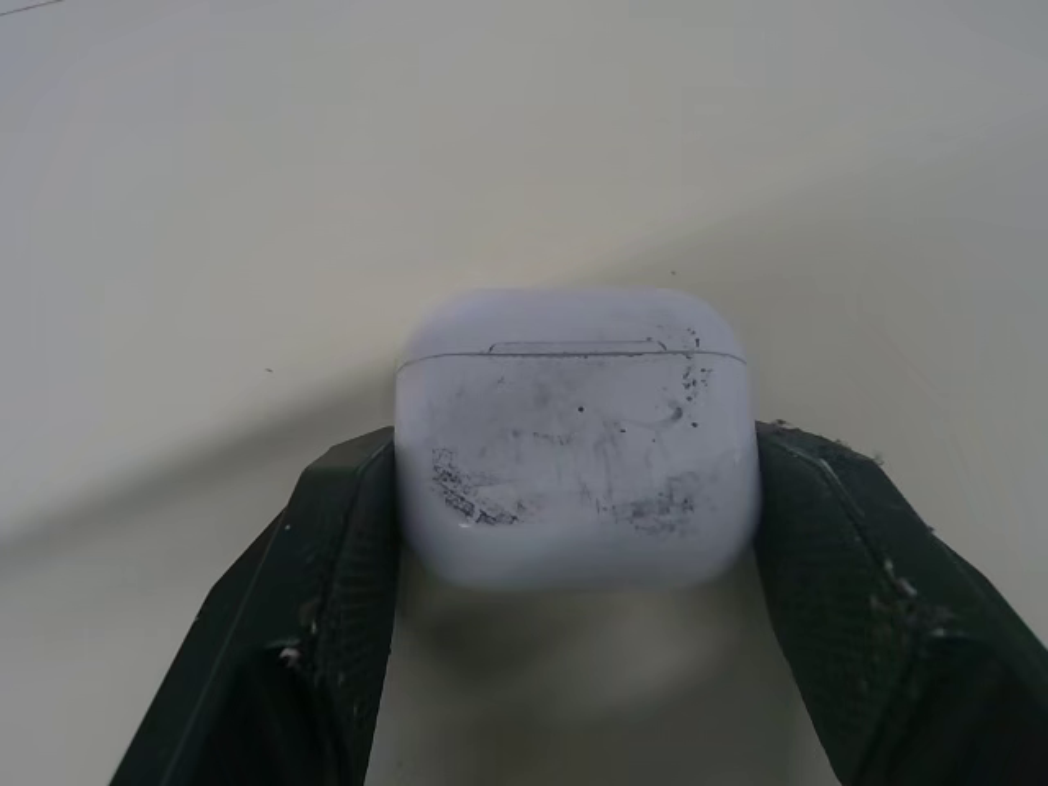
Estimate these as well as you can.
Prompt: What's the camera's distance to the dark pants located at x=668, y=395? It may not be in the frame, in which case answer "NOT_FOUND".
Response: NOT_FOUND

Prompt: I'm curious how wide the white earbud case located at x=573, y=436 is. It may not be in the frame, in which case answer "NOT_FOUND".
Response: approximately 1.9 in

